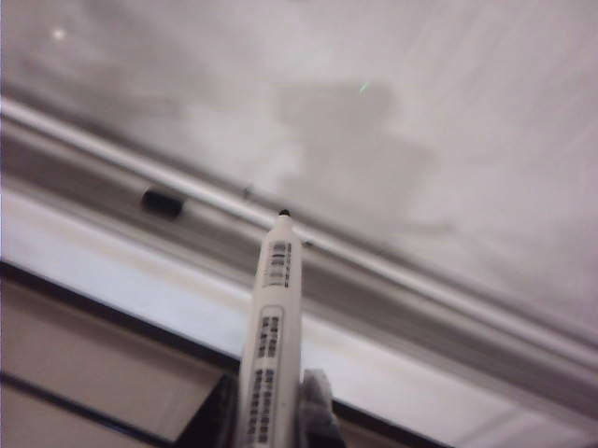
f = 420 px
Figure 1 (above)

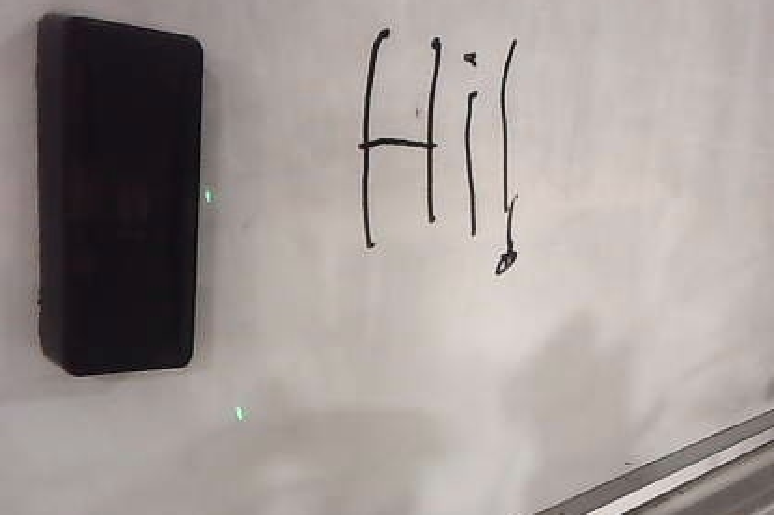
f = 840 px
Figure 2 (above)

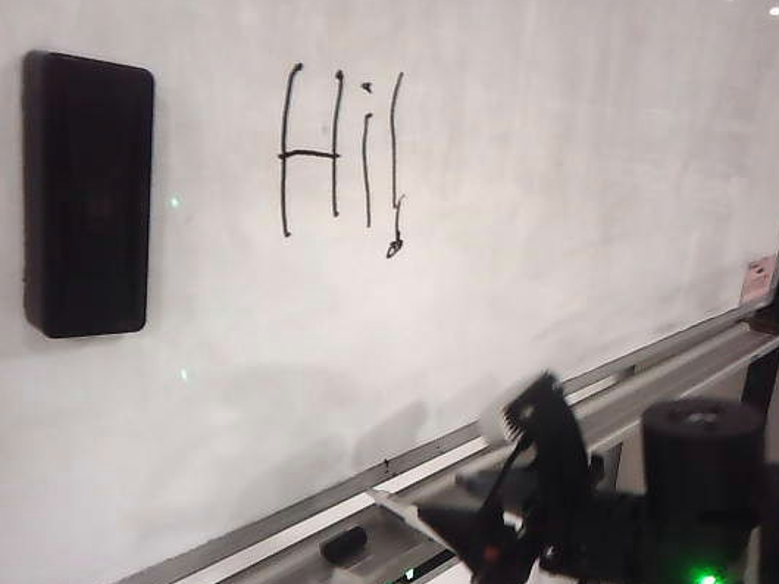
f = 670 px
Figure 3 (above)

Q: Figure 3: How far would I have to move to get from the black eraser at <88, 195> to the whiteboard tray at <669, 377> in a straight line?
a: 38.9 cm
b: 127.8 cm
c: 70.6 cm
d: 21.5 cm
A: c
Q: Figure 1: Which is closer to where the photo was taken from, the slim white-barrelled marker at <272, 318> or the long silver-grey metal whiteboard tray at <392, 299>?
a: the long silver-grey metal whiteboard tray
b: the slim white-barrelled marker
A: b
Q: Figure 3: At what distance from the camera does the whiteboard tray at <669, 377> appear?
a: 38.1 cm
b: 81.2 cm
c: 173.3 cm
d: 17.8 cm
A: b
